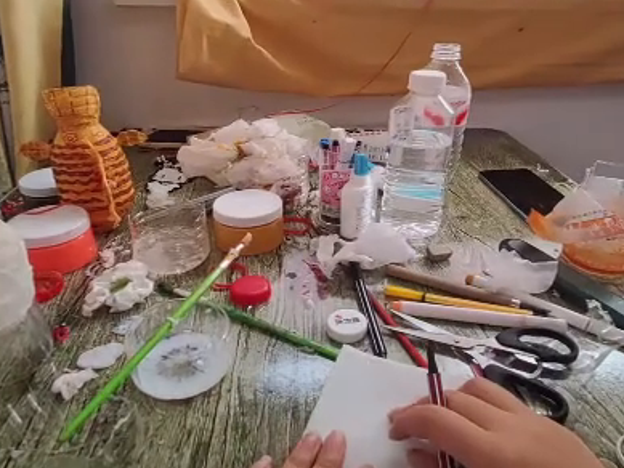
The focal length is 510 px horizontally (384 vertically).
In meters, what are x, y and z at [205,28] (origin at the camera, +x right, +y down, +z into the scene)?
(-0.131, -0.322, 0.558)

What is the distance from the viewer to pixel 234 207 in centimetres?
48.0

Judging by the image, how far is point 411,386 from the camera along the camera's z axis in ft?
1.222

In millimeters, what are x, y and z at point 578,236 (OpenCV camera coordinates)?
(231, 2, 452)

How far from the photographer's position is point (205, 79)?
0.623 meters

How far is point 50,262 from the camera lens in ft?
1.558

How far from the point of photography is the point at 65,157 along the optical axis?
46.7 centimetres

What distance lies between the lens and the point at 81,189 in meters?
0.487

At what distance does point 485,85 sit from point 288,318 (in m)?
0.564

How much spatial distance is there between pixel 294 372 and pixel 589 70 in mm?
698

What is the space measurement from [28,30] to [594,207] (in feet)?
2.050

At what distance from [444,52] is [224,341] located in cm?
42.7

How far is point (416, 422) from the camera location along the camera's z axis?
0.305 metres

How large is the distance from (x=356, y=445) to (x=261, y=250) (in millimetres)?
223

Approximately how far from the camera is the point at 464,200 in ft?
1.959

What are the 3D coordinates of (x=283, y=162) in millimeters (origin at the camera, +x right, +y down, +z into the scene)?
(-29, -98, 531)

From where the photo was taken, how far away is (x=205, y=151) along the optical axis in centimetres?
53.8
